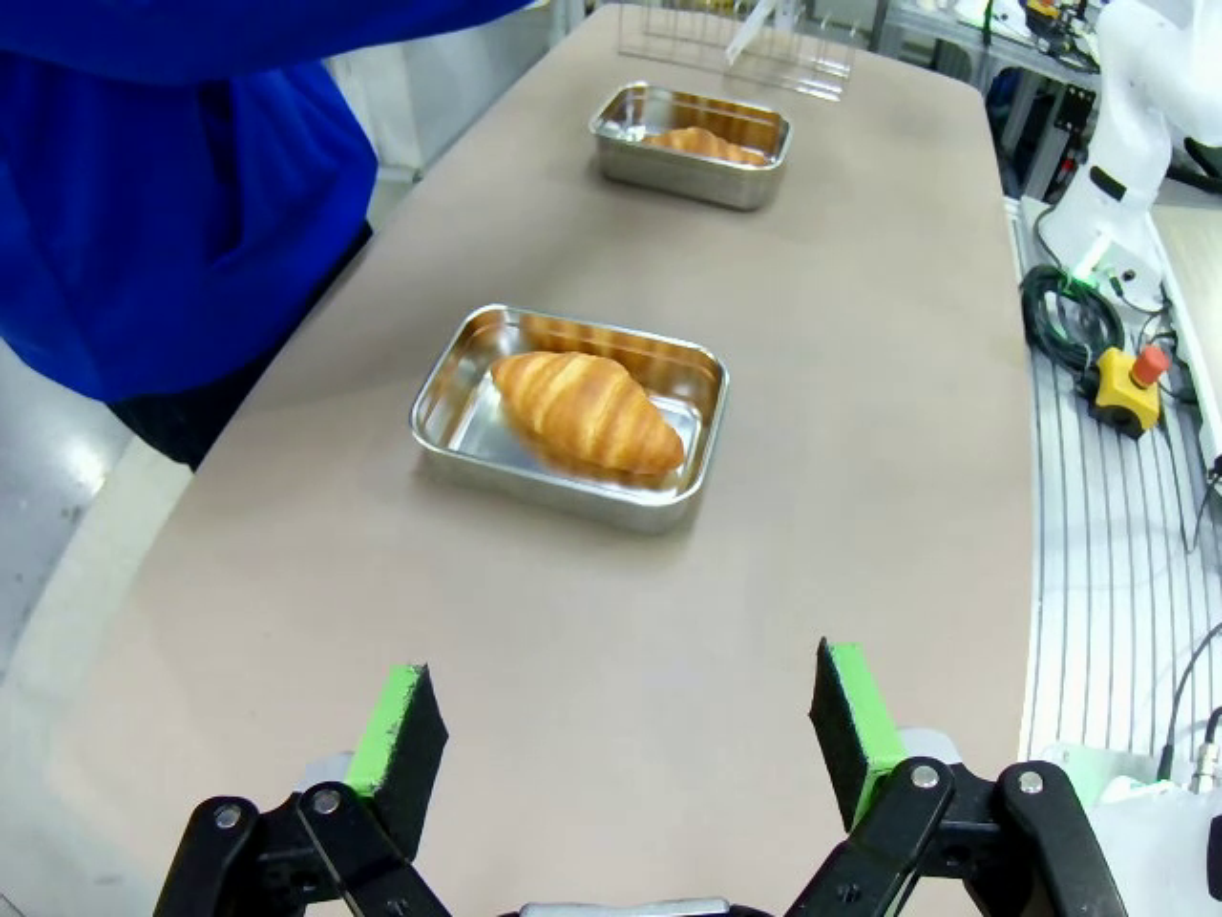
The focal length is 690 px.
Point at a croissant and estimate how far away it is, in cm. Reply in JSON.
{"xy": [579, 402], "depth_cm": 43.6}
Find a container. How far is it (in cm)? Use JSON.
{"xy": [461, 396], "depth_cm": 47.2}
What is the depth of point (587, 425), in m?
0.434
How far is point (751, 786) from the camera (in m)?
0.352
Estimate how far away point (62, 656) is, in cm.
123.6
